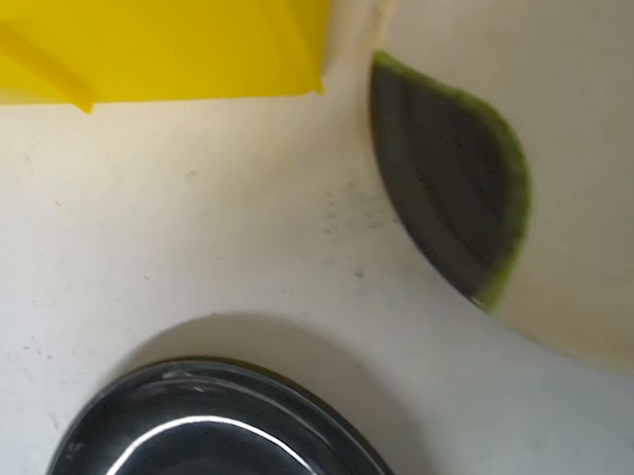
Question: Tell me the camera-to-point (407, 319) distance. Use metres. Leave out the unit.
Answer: 0.164

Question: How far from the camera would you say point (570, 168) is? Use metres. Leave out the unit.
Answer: 0.160

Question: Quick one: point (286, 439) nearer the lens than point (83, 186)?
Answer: Yep.

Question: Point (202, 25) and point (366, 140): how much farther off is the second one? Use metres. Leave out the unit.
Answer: 0.052

